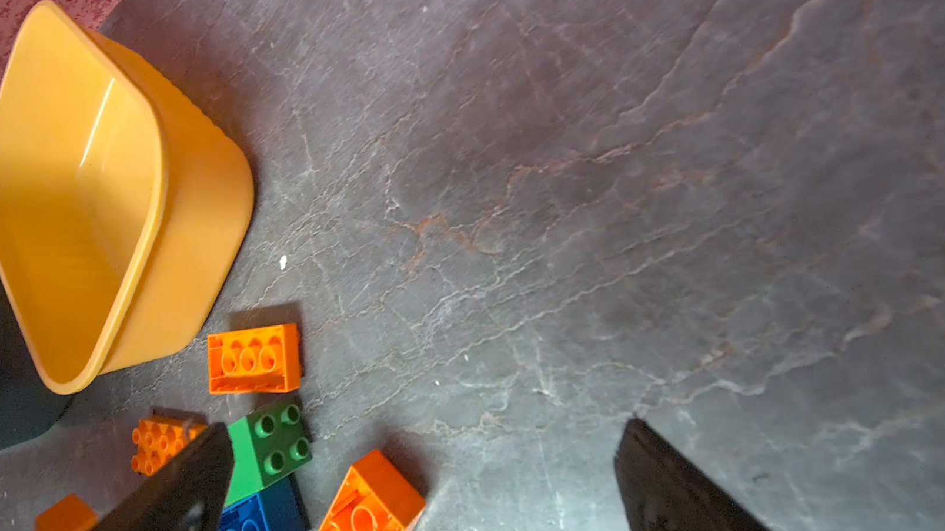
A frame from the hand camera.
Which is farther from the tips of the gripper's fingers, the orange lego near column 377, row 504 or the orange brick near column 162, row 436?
The orange brick

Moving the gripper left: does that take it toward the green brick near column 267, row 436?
Yes

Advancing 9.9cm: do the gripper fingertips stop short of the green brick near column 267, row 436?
No

